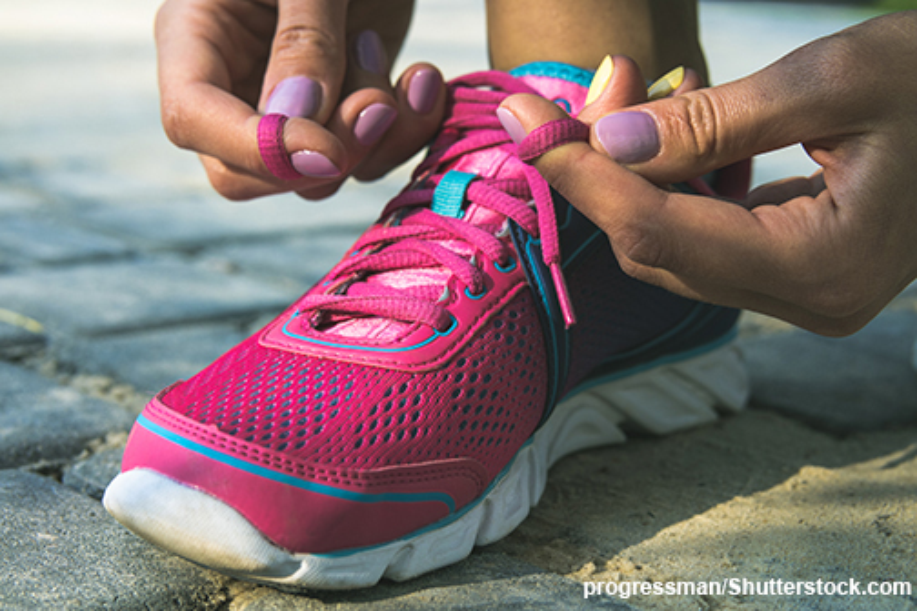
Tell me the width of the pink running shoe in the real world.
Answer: 0.094 m.
